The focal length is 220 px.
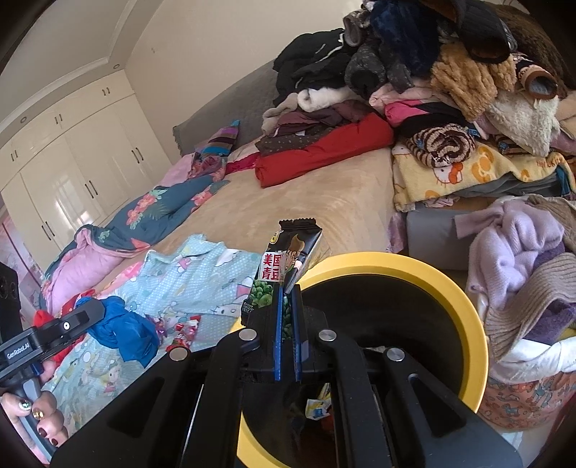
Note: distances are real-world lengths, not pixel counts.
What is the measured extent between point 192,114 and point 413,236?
238.1 cm

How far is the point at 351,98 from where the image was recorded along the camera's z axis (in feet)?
2.237

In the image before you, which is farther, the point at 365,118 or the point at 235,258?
the point at 365,118

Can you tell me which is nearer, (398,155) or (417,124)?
(417,124)

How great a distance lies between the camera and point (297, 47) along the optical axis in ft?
2.484

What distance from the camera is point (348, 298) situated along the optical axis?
0.905 feet

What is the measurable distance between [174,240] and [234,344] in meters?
0.846

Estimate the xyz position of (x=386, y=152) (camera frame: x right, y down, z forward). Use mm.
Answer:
(351, -297, 679)

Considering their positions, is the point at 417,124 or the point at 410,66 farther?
the point at 417,124

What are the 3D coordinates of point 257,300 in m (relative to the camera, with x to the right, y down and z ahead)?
(-0.016, 0.036, 0.121)

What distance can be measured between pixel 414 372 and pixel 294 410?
34.2 centimetres

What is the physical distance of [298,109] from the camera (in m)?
0.778

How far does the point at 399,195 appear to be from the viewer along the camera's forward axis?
2.081ft

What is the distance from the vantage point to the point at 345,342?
74mm

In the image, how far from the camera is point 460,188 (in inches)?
19.07

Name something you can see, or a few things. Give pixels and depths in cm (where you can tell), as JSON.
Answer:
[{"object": "green-pea snack packet", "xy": [288, 259], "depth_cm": 12.9}, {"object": "blue scrap", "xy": [124, 331], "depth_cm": 11.8}, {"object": "laundry basket", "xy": [522, 392]}]

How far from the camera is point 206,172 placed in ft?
4.072

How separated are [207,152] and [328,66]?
118.5 centimetres
